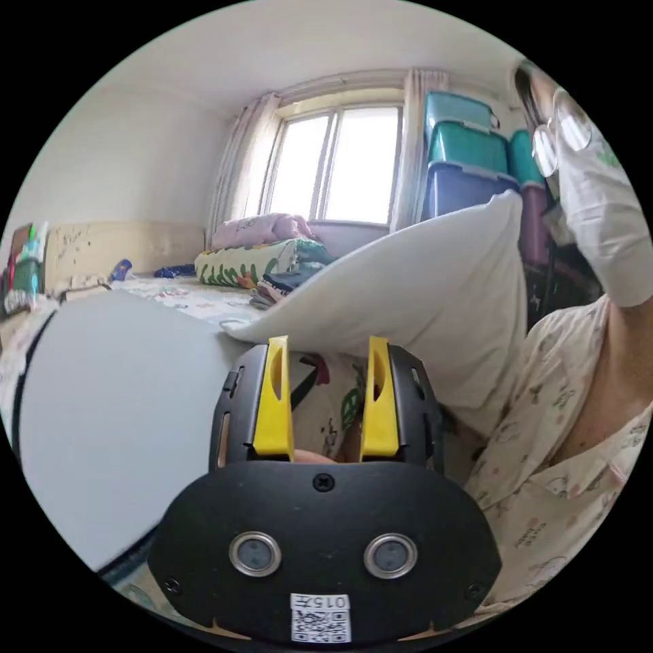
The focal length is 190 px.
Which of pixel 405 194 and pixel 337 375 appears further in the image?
pixel 405 194

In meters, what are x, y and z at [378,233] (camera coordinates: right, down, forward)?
(0.450, -0.921, 1.606)

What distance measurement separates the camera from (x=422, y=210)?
1.214 m

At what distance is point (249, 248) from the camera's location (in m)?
1.304

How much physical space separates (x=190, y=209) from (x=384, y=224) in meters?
2.802

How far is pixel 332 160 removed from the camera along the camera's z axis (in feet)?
5.855

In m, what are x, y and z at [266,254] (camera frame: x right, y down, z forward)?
(-0.429, -0.538, 1.202)

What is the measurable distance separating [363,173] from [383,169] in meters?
0.243

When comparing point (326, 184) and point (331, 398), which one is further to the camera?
point (326, 184)

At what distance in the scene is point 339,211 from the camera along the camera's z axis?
6.456 ft

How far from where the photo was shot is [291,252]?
1.171 m

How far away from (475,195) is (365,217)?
1.392 metres

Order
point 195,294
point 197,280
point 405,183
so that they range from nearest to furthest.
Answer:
point 195,294
point 405,183
point 197,280

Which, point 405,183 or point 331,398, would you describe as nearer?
point 331,398

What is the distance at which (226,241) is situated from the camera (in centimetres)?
152.4

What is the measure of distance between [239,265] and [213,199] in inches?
73.72

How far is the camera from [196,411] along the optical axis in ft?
0.626

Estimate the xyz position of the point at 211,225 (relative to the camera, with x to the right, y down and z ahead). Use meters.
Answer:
(-1.681, -1.531, 2.169)

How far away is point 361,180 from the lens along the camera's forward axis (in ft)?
5.789

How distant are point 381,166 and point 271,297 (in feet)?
6.817

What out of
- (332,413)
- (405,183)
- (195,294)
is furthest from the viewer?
(405,183)

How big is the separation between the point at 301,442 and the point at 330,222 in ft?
6.538

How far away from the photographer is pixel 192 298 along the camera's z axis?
0.833 metres
